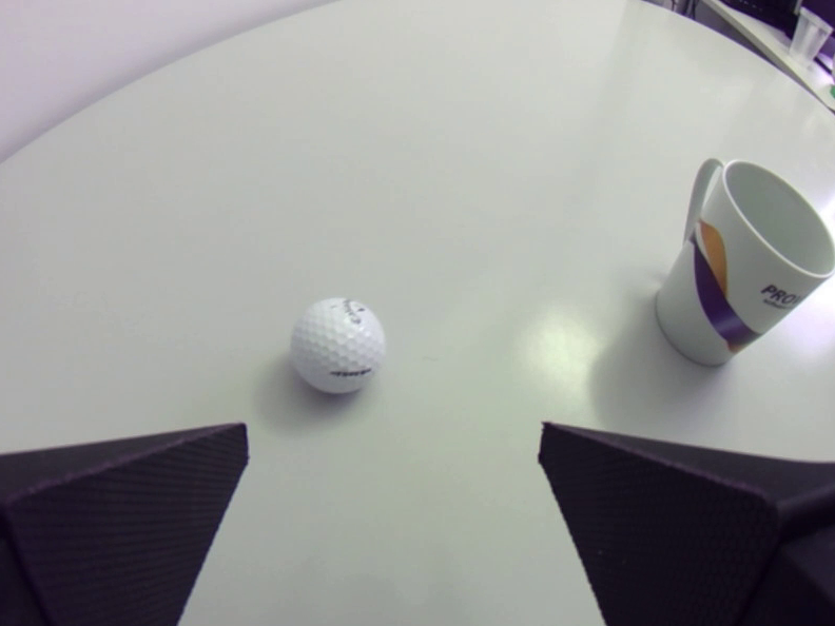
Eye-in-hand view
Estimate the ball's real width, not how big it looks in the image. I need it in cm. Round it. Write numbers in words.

four centimetres

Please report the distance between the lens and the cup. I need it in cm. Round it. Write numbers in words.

eighteen centimetres

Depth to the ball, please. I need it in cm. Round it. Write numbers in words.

twenty centimetres

